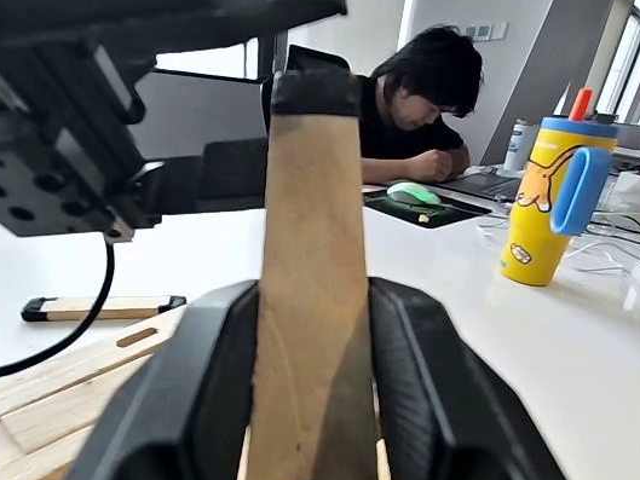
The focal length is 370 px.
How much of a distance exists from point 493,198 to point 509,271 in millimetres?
525

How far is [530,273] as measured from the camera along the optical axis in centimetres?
50.7

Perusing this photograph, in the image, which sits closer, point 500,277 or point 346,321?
point 346,321

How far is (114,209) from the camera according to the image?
0.483ft

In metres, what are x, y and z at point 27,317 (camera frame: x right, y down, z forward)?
(-0.257, 0.068, 0.306)

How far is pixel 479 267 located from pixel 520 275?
0.056 meters

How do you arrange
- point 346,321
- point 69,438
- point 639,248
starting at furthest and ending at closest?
point 639,248, point 69,438, point 346,321

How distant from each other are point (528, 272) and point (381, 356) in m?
0.504

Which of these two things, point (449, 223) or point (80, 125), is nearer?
point (80, 125)

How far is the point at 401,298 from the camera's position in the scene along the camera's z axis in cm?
7.9

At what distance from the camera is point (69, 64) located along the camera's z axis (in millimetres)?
133

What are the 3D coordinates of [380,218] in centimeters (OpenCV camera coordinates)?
(12.1, -4.2, 75.0)

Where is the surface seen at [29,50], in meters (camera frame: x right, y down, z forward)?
(-0.094, -0.061, 0.121)

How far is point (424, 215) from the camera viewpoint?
30.50 inches

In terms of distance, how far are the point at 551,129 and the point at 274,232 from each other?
0.486 meters

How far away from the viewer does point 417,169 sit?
3.380ft

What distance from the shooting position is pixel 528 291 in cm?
49.4

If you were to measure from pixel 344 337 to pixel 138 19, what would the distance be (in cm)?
10.4

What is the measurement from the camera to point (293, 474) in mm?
72

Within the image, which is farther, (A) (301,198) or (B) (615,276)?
(B) (615,276)

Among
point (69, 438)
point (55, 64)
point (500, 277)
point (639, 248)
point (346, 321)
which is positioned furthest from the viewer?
point (639, 248)

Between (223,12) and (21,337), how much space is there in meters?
0.319

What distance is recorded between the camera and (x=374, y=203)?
845mm
